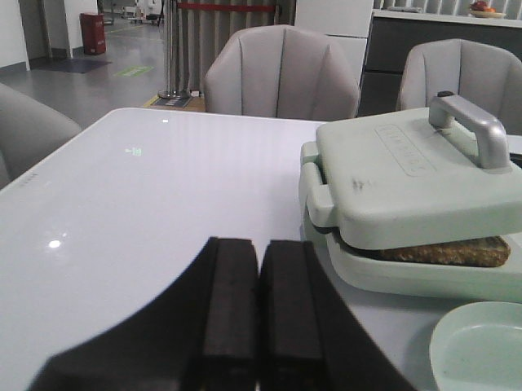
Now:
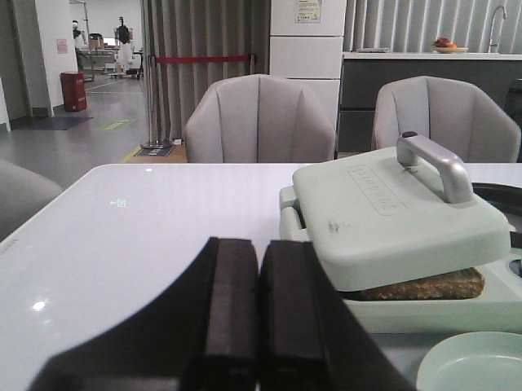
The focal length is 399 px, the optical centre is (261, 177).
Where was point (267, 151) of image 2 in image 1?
[287, 108]
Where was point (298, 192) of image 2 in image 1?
[321, 148]
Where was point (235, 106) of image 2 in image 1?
[257, 58]
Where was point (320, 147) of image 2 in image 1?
[342, 106]
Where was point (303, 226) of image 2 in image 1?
[325, 182]
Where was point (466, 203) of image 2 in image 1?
[500, 169]
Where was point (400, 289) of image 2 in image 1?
[422, 252]
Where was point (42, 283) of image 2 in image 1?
[59, 219]
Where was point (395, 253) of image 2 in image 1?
[421, 215]
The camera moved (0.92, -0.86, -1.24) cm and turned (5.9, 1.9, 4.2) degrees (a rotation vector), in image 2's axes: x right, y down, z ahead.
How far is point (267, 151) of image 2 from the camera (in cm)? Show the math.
In image 1: (287, 108)
Lens distortion: small
Without the rotation = (287, 108) rotated by (-5.9, -1.9, -4.2) degrees = (270, 149)
Shift in x = 270 − 267 = 3 px, too small to triangulate
Depth by eye ≈ 140.3 cm
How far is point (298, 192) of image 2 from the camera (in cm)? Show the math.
In image 1: (321, 148)
Lens distortion: small
Without the rotation = (321, 148) rotated by (-5.9, -1.9, -4.2) degrees = (307, 185)
Shift in x = 307 − 298 = 9 px, too small to triangulate
Depth by eye ≈ 49.6 cm
